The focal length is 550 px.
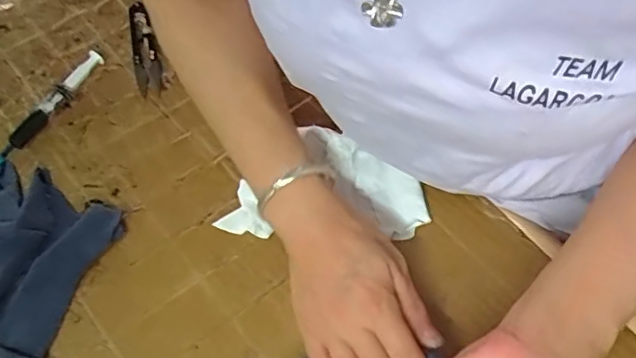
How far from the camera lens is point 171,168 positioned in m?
0.457

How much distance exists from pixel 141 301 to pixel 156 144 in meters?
0.138

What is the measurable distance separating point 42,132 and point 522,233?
1.311 feet

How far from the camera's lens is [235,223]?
1.396 ft

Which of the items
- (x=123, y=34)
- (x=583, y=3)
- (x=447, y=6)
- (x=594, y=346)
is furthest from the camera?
(x=123, y=34)

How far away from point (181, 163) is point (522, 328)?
0.948 ft

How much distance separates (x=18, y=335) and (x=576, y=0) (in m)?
0.393

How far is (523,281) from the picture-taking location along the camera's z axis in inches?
15.41

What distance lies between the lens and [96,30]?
538mm

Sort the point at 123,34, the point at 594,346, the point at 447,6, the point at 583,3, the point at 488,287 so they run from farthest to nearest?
1. the point at 123,34
2. the point at 488,287
3. the point at 594,346
4. the point at 447,6
5. the point at 583,3

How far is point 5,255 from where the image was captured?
0.408 m

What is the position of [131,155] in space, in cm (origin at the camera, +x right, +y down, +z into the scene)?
(-15.4, -1.8, 46.6)

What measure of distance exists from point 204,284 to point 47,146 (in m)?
0.188

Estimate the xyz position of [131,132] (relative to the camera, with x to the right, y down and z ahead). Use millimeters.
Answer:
(-158, -37, 478)

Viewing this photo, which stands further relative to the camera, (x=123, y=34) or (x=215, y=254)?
(x=123, y=34)

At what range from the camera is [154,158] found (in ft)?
1.515

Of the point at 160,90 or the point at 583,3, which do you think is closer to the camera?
the point at 583,3

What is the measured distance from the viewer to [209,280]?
0.407 metres

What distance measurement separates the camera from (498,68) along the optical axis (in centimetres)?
24.5

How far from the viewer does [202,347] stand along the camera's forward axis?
38.2 centimetres

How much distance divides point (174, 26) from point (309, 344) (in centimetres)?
24.0

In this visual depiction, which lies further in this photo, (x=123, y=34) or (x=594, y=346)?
(x=123, y=34)

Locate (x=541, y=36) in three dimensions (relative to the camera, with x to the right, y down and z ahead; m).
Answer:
(0.090, -0.056, 0.227)
